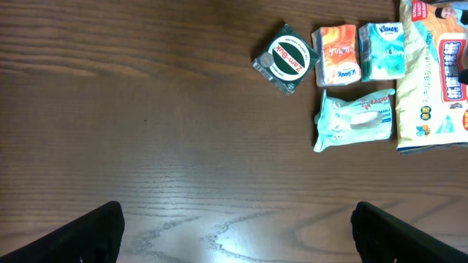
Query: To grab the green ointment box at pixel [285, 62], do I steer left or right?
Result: right
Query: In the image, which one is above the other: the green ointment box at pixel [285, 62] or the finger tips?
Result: the green ointment box at pixel [285, 62]
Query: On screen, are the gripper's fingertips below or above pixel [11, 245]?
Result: above
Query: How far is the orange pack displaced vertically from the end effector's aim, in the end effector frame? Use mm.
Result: 45 mm up
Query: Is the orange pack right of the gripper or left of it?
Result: right
